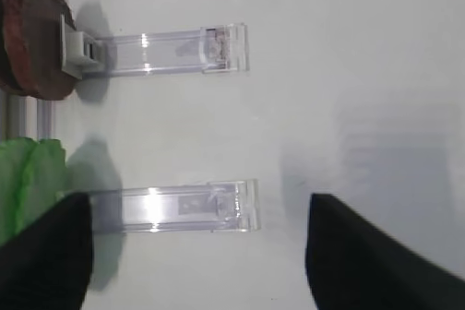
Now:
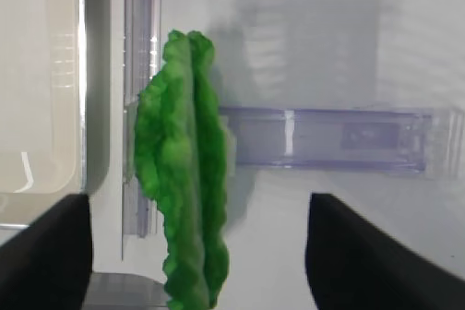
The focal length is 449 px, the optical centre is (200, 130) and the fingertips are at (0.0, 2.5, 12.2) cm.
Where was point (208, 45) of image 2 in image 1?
[58, 147]
